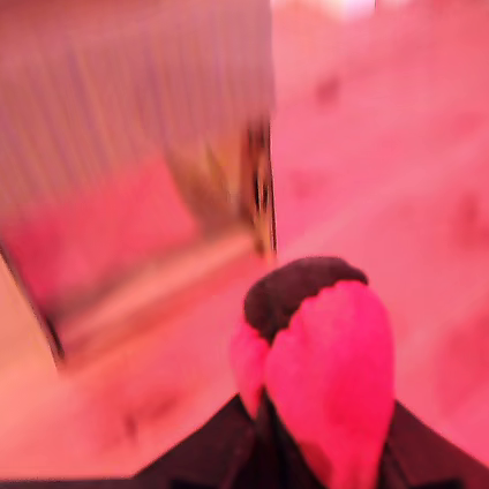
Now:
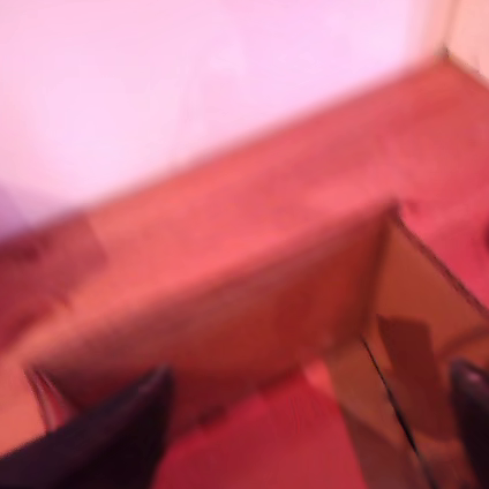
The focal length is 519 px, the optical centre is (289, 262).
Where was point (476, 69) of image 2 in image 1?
[321, 1]
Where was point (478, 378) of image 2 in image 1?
on the gripper
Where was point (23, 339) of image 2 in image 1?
out of view
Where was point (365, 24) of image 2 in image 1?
out of view
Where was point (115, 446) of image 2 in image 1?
on the gripper
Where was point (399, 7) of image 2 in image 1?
out of view
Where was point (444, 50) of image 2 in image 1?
out of view
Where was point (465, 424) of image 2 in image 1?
on the gripper
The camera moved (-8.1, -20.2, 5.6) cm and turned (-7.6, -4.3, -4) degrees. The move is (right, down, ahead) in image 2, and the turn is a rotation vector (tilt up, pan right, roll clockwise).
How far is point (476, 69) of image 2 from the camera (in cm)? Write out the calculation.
Same point in image 1: (321, 1)
Lens distortion: small
Without the rotation = (321, 1) rotated by (7.6, 4.3, 4) degrees = (387, -90)
Parallax in y = -90 - 69 = -159 px
Pixels from centre = -90 - 262 = -352 px
Depth = (focal length * move down - pixels from centre * move ahead) / parallax = (519 * (-20.2) - (-352) * 5.6) / (-159) = (-10483.8 - (-1971.2)) / (-159) = -8512.6 / (-159) = 53.5 cm
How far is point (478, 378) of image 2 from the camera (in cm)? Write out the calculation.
Same point in image 1: it moves with the camera, so can't triangulate
Depth by eye: about 11.4 cm
